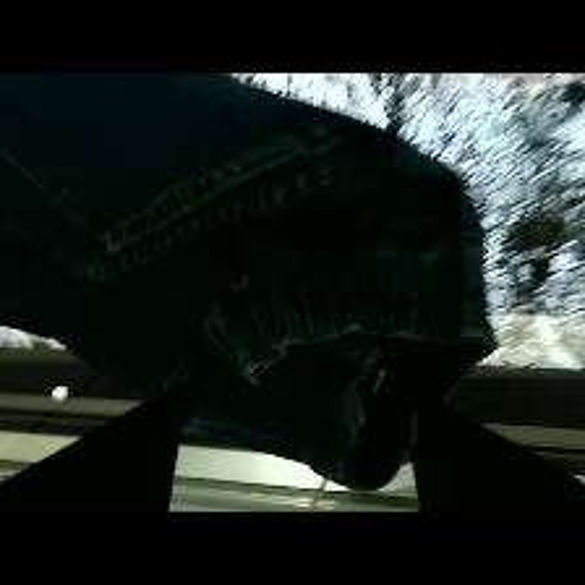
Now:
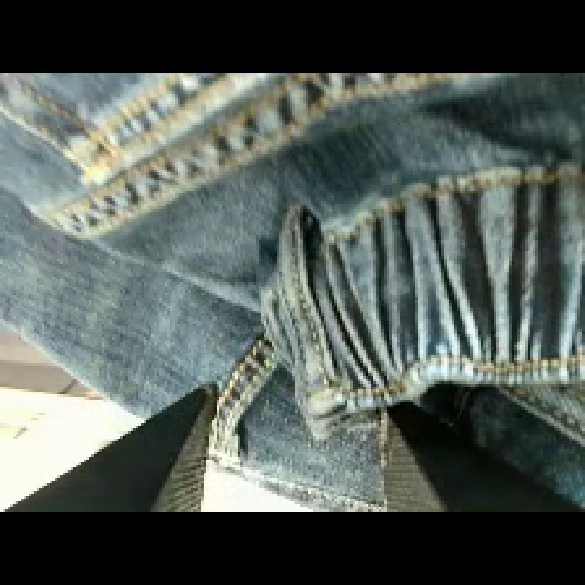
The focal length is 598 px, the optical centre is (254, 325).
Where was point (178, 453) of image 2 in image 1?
on the gripper
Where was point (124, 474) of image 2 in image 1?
on the gripper
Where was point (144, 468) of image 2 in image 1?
on the gripper
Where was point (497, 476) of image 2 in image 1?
on the gripper
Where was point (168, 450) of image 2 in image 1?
on the gripper
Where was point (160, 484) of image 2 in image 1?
on the gripper
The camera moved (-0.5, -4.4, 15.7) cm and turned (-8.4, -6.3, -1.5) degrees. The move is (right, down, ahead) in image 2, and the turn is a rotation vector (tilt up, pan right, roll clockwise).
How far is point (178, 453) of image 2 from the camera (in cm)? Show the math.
In image 1: it moves with the camera, so can't triangulate
Depth: about 12.9 cm
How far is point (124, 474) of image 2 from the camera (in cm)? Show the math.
In image 1: it moves with the camera, so can't triangulate
Depth: about 11.5 cm
